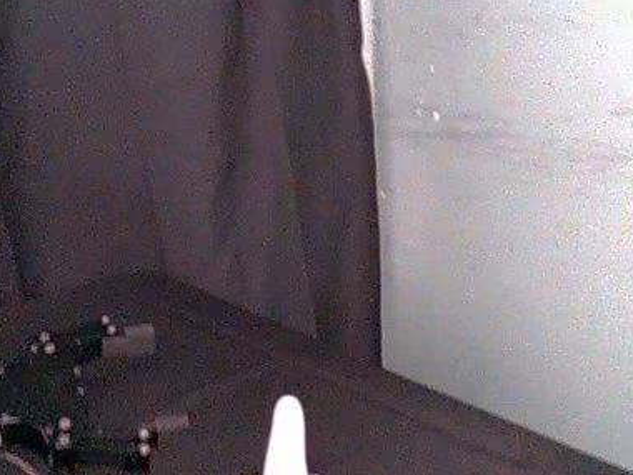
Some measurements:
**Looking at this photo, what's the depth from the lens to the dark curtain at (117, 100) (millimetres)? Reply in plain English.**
Approximately 788 mm.

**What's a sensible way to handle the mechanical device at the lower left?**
Make sure it's powered off, then hold it by its solid body and keep fingers away from any moving parts.

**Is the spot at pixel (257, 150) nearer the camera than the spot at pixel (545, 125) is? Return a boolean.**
False

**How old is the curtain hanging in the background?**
Can't tell from the photo.

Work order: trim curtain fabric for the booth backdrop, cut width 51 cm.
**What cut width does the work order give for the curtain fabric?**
51 cm

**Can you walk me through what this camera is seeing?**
A dark curtain hangs behind a dark surface, with a pale, scuffed panel standing to the right. At the lower left is a black mechanical device with shiny round fasteners, and a white rounded tip pokes up from the bottom edge. The picture is rather grainy.

